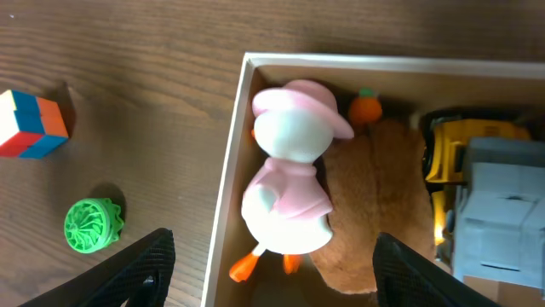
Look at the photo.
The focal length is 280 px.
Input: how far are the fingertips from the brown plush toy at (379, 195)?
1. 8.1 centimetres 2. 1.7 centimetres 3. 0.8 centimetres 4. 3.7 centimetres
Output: 1
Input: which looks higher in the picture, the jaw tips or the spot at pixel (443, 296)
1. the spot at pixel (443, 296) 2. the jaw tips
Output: 2
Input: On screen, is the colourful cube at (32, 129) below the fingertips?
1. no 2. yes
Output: 1
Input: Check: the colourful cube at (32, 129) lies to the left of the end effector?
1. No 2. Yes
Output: 2
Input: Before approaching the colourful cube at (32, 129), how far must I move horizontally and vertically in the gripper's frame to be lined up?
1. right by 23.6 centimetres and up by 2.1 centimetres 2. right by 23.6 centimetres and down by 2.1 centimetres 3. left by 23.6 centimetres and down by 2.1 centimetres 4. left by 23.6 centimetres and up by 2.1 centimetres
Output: 3
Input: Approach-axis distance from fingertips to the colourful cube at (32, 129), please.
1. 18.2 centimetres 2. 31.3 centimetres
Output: 1
